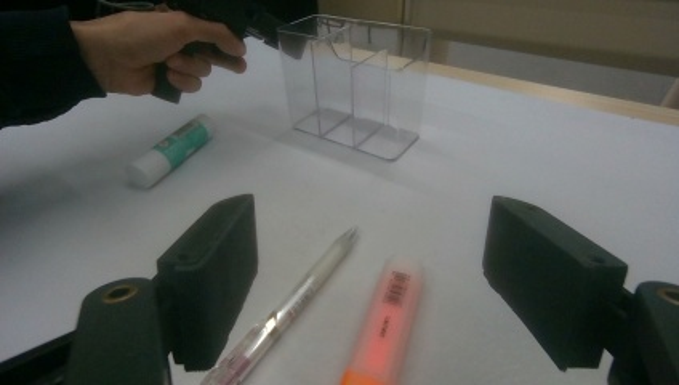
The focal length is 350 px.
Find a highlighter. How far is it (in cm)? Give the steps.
Position in the image: (373, 368)
Endpoints: (368, 319), (408, 334)
Span in the image = √((408 − 368)² + (334 − 319)²) = 43 px
Actual span ≈ 2.2 cm
Depth = focal length × actual span ÷ span in the image = 350 × 2.2 ÷ 43 = 17.9 cm
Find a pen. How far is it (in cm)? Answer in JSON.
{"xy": [234, 366], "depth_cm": 18.4}
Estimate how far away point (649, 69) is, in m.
1.312
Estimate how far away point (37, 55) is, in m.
0.253
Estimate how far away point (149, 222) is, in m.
0.274
